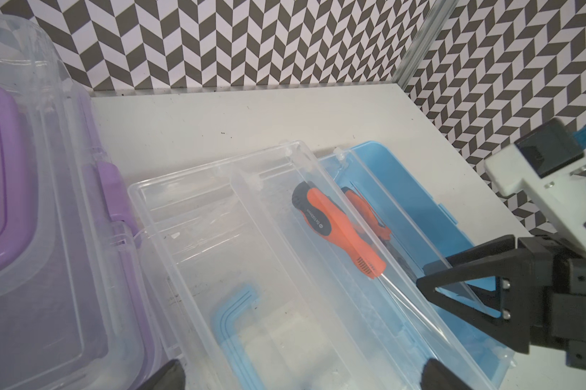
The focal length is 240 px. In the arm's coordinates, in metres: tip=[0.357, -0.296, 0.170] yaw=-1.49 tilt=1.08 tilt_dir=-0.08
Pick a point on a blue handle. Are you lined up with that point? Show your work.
Blue handle: at (235, 353)
Going straight down, the gripper lands at: (235, 378)
Gap right in the picture ≈ -0.001 m
Gap up in the picture ≈ 0.020 m
Picture right, in the arm's axes = (cos(yaw), sin(yaw)) = (cos(-1.49), sin(-1.49)) = (0.081, -0.997)
Picture up, in the arm's axes = (-sin(yaw), cos(yaw)) = (0.997, 0.081)
Move = gap right × picture right + gap up × picture up = -0.001 × (0.081, -0.997) + 0.020 × (0.997, 0.081) = (0.020, 0.003) m
Goal = tip + move = (0.357, -0.296) + (0.020, 0.003) = (0.377, -0.293) m
Length of the move = √(0.020² + 0.003²) = 0.02022 m
Lined up (within 0.02 m)? 0.02022 ≥ 0.02, so no
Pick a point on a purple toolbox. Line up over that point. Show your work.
Purple toolbox: at (3, 186)
Going straight down, the gripper lands at: (235, 378)
Gap right in the picture ≈ -0.145 m
Gap up in the picture ≈ 0.076 m
Picture right, in the arm's axes = (cos(yaw), sin(yaw)) = (cos(-1.49), sin(-1.49)) = (0.081, -0.997)
Picture up, in the arm's axes = (-sin(yaw), cos(yaw)) = (0.997, 0.081)
Move = gap right × picture right + gap up × picture up = -0.145 × (0.081, -0.997) + 0.076 × (0.997, 0.081) = (0.064, 0.151) m
Goal = tip + move = (0.357, -0.296) + (0.064, 0.151) = (0.421, -0.145) m
Length of the move = √(0.064² + 0.151²) = 0.164 m
Already lined up (within 0.02 m)? 0.164 ≥ 0.02, so no
